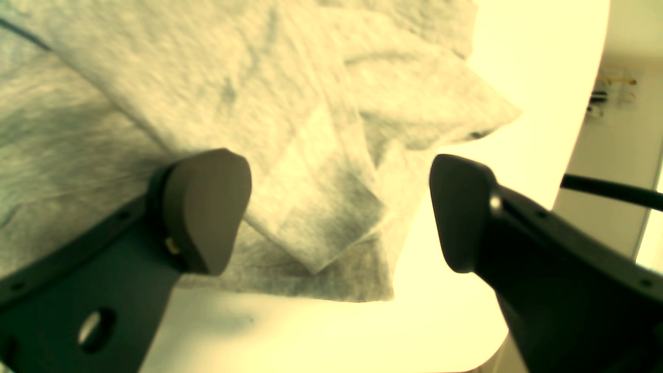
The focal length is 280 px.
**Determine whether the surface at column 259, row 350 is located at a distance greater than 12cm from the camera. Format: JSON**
{"estimate": true}

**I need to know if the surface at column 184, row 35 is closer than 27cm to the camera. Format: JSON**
{"estimate": true}

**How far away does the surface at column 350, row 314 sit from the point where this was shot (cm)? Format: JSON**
{"estimate_cm": 20.2}

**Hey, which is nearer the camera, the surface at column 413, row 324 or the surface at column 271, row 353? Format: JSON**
{"estimate": "surface at column 271, row 353"}

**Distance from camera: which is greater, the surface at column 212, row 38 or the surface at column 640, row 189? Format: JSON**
{"estimate": "surface at column 640, row 189"}

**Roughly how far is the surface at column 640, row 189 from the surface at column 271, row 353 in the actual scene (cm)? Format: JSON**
{"estimate_cm": 39.4}

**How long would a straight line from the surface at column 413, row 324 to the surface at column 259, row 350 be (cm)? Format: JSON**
{"estimate_cm": 11.8}

